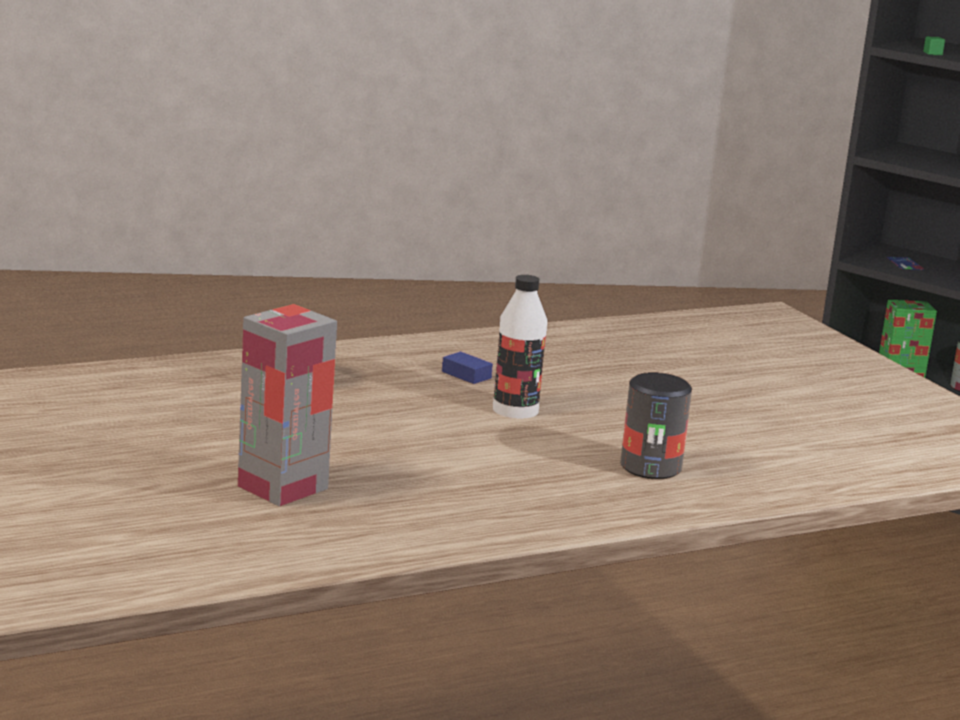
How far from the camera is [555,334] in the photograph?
2560mm

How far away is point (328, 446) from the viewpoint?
1976 millimetres

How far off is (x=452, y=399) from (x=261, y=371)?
42.4 cm

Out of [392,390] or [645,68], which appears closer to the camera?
[392,390]

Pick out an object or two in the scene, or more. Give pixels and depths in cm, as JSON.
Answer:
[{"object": "can", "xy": [655, 425], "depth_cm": 206.8}, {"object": "bottle", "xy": [520, 352], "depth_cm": 221.3}]

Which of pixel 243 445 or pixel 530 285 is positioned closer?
pixel 243 445

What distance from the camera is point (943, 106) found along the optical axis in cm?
393.0

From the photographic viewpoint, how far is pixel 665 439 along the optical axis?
2.07 m

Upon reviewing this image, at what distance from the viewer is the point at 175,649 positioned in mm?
3079

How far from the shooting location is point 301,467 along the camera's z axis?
1.95 metres

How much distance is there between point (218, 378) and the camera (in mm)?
2291

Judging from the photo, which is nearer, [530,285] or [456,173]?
[530,285]

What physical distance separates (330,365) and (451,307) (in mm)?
3021

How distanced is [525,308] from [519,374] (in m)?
0.08

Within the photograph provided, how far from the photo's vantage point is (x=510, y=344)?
221.4cm

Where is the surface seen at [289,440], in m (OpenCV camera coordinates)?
(-0.205, 0.087, 1.924)

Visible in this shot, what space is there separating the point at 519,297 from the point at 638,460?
0.27m

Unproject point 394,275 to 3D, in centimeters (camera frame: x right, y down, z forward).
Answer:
(-24.7, -24.4, 515.5)
